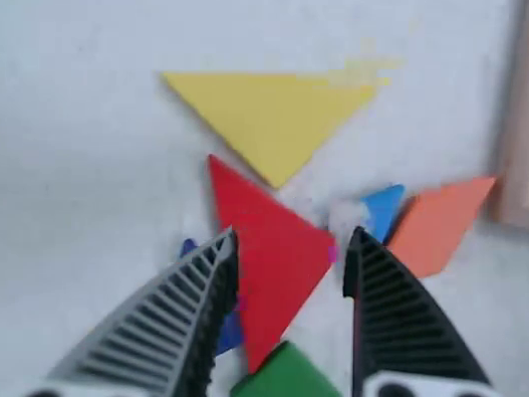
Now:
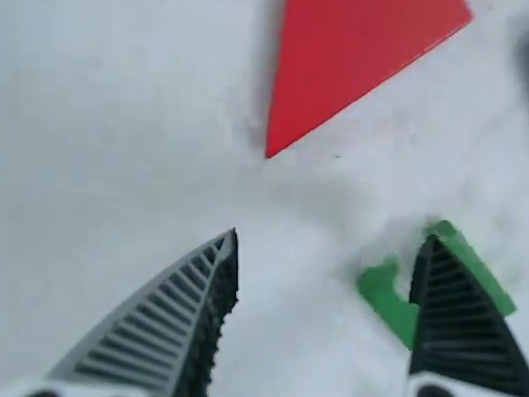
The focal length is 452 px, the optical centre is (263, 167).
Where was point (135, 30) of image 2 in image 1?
[71, 216]
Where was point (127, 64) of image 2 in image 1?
[64, 238]
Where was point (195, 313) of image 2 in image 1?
on the gripper
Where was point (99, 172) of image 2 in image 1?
[38, 314]
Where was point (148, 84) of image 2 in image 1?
[77, 251]
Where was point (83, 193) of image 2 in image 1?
[25, 330]
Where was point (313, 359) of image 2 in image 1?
out of view
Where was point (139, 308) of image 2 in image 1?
on the gripper
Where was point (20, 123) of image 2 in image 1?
out of view
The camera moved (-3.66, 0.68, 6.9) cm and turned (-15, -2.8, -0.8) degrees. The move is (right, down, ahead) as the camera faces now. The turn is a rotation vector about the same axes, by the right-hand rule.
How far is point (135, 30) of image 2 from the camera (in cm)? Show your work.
In image 1: (71, 216)
Lens distortion: small
Without the rotation = (71, 216) rotated by (15, 2.8, 0.8) degrees = (96, 95)
Parallax in y = 95 - 30 = 65 px
Pixels from centre = 95 - 167 = -72 px
Depth = (focal length * move down - pixels from centre * move ahead) / parallax = (452 * 0.68 - (-72) * 6.9) / 65 = (307.36 - (-496.8)) / 65 = 804.16 / 65 = 12.4 cm
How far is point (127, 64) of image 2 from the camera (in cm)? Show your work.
In image 1: (64, 238)
Lens distortion: small
Without the rotation = (64, 238) rotated by (15, 2.8, 0.8) degrees = (91, 116)
Parallax in y = 116 - 64 = 52 px
Pixels from centre = 116 - 167 = -51 px
Depth = (focal length * move down - pixels from centre * move ahead) / parallax = (452 * 0.68 - (-51) * 6.9) / 52 = (307.36 - (-351.9)) / 52 = 659.26 / 52 = 12.7 cm
